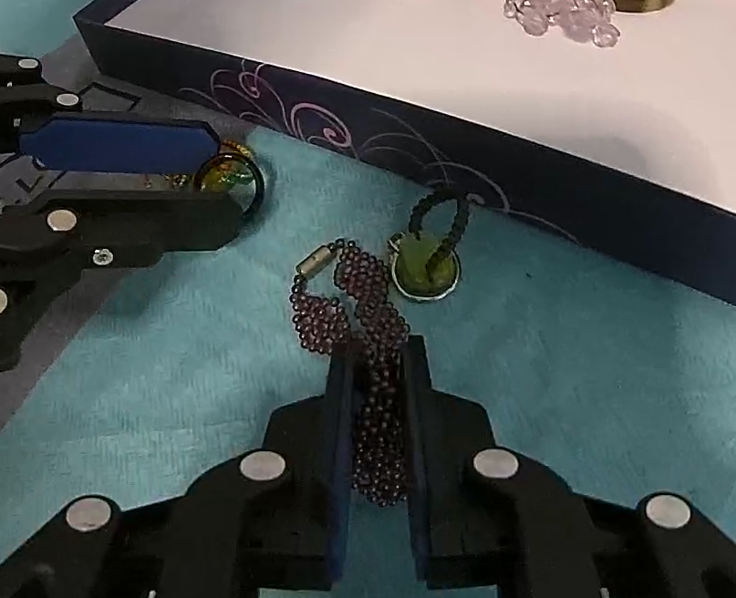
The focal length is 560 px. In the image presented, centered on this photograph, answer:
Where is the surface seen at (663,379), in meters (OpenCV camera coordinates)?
(0.069, 0.021, 0.118)

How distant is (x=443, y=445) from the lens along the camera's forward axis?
0.089 meters

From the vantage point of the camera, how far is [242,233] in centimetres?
16.1

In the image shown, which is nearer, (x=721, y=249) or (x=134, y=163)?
(x=721, y=249)

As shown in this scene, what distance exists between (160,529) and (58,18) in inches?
12.77

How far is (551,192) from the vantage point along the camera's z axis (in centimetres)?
12.8

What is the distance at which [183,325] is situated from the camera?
0.487 ft

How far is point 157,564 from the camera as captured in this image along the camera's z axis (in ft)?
0.230

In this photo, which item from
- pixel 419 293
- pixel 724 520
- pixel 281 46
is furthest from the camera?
pixel 281 46

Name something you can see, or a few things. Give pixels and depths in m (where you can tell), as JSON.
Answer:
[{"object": "navy tray", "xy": [598, 174], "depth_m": 0.115}, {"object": "purple bead chain", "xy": [383, 326]}]

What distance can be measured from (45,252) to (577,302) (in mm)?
123

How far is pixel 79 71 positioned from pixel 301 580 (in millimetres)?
251

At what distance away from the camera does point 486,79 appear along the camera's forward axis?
6.97 inches

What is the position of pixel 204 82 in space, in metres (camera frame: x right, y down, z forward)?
(-0.057, -0.074, 0.178)

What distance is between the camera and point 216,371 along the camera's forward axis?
0.140 m

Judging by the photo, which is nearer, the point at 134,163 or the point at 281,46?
the point at 134,163

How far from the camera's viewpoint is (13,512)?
0.408 ft

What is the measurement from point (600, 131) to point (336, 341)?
0.103 m
